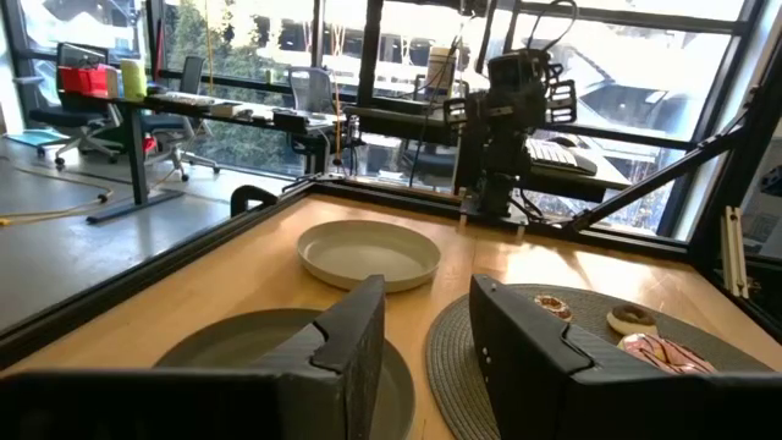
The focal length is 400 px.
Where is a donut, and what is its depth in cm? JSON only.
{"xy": [628, 318], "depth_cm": 44.0}
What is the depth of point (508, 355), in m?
0.080
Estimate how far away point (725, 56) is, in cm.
256.8
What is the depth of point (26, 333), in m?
0.313
